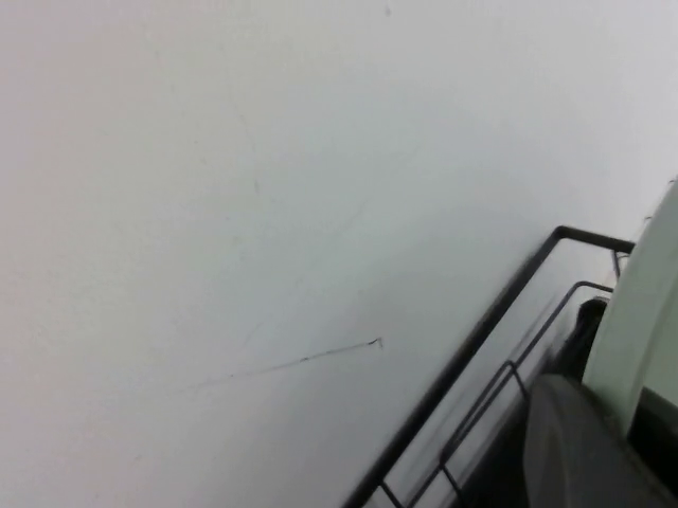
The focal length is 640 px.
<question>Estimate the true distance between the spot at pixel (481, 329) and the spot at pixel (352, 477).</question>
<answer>13.8 cm.</answer>
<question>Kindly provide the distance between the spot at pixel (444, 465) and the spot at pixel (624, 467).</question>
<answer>38.8 cm.</answer>
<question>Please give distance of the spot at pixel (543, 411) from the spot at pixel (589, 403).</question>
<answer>1.2 cm.</answer>
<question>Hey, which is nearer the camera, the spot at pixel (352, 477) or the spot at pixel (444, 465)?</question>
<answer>The spot at pixel (352, 477).</answer>
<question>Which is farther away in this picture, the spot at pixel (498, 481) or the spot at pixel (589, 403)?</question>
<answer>The spot at pixel (498, 481).</answer>
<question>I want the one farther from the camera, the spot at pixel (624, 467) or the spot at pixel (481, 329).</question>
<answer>The spot at pixel (481, 329).</answer>
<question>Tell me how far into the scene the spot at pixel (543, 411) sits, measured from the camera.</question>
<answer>11.1 cm.</answer>
